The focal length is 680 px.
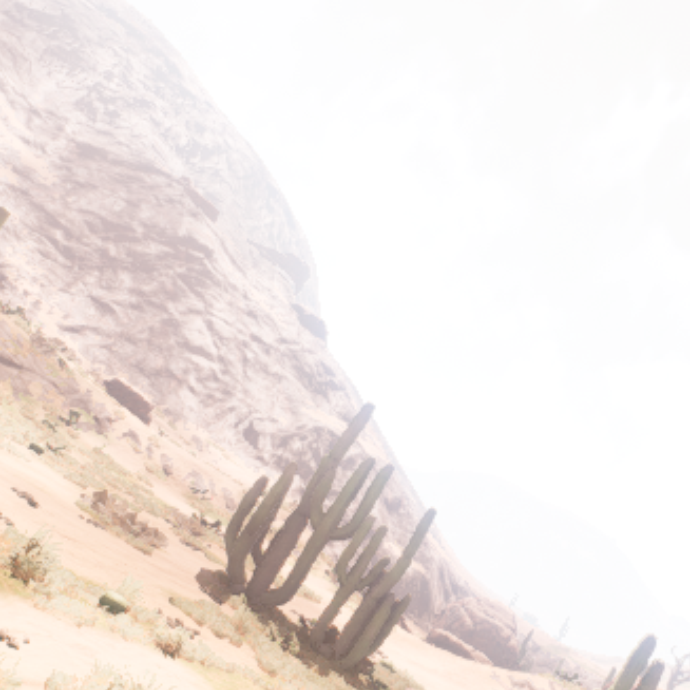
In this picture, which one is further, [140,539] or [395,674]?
[395,674]

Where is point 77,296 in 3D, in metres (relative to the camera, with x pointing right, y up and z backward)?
(-15.85, 2.52, -45.96)

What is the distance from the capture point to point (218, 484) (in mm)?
30531

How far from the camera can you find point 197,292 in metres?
54.0

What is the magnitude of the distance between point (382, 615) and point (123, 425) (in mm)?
18148

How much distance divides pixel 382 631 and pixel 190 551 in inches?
263

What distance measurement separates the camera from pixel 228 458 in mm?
42755

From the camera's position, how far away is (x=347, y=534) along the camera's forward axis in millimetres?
16114

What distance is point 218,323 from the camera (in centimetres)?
5290

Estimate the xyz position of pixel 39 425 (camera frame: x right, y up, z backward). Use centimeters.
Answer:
(-919, -271, -2289)

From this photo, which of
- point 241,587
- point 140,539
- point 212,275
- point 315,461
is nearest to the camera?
point 140,539

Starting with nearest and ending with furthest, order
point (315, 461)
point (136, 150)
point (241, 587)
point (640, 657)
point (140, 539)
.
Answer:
point (640, 657) → point (140, 539) → point (241, 587) → point (315, 461) → point (136, 150)

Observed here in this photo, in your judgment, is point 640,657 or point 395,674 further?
point 395,674

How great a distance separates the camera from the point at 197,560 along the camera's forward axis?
1759 centimetres

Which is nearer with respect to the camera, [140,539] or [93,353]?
[140,539]

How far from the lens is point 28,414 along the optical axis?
915 inches

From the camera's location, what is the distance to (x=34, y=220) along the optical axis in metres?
49.7

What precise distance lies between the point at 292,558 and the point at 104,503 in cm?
1407

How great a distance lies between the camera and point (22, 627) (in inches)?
272

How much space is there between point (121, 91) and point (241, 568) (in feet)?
235

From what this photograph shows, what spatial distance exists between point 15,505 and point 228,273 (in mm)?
49915

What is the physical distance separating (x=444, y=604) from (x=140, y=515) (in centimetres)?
4006

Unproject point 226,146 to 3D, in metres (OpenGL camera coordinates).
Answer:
(-12.82, 22.58, -86.95)
